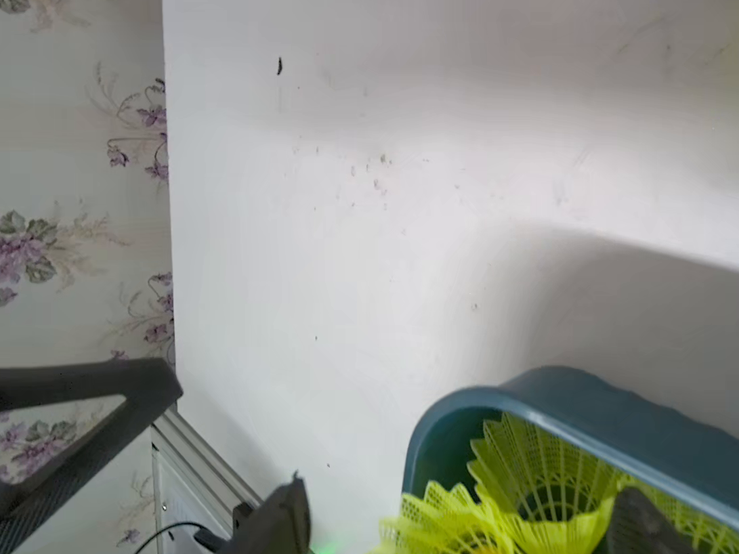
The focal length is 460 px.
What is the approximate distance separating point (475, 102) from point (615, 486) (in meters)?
0.16

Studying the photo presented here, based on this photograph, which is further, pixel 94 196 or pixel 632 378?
pixel 94 196

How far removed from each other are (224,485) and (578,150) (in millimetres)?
444

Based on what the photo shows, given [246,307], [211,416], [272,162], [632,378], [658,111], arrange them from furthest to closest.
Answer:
[211,416] → [246,307] → [272,162] → [632,378] → [658,111]

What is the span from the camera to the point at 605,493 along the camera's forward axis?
6.78 inches

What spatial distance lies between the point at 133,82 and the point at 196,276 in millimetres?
204

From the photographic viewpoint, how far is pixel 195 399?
506 millimetres

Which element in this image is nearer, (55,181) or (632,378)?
(632,378)

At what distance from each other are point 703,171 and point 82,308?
572mm

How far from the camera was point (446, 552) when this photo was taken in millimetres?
181

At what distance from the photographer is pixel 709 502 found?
0.10m

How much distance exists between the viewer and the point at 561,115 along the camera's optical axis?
0.584ft

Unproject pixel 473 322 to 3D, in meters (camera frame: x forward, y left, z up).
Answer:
(0.229, -0.055, -0.021)

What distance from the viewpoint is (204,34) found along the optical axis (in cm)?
38.1

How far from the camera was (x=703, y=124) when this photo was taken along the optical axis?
14.1 centimetres

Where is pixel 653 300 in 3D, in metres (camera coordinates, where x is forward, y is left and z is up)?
(0.163, -0.112, -0.009)

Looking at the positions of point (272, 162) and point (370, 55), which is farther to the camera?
point (272, 162)

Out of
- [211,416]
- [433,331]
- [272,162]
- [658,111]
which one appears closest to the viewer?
[658,111]

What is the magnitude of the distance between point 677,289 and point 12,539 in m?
0.24

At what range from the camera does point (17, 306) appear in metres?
0.50

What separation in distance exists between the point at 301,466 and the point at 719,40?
36.2 centimetres

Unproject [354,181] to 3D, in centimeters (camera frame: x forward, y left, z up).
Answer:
(27.9, 0.7, 5.5)

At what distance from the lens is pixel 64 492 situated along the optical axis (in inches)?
7.11
